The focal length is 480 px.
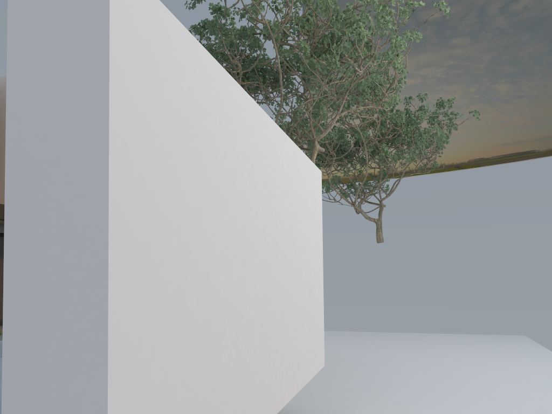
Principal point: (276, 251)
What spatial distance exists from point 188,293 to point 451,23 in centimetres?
1916

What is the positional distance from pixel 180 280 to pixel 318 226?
11.4ft

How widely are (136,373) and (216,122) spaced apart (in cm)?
151

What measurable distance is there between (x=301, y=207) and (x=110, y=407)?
10.8 ft

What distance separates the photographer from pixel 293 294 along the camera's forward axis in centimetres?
437

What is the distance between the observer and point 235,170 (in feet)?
9.96

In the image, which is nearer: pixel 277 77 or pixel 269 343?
pixel 269 343

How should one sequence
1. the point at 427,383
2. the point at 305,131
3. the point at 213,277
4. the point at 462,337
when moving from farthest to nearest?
the point at 462,337, the point at 305,131, the point at 427,383, the point at 213,277

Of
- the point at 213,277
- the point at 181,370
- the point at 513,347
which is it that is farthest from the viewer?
the point at 513,347

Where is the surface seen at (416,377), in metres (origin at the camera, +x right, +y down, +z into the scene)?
(2.34, 2.09, 7.92)

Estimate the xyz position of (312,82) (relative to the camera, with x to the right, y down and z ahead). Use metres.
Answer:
(0.54, -2.47, 6.94)

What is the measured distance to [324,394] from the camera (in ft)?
22.5

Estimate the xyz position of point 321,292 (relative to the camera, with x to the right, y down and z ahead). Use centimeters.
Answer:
(53, 48, 562)

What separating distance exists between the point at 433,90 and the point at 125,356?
1881 cm

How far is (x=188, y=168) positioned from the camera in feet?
7.87

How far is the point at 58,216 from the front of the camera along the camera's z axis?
1829 mm

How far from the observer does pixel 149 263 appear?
6.64ft

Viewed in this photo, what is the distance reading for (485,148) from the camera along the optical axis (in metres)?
17.0

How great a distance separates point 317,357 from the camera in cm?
535

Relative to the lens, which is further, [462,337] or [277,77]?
[462,337]

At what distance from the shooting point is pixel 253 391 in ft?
10.7

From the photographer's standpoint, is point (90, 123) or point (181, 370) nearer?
point (90, 123)

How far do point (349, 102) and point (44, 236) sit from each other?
11.8m
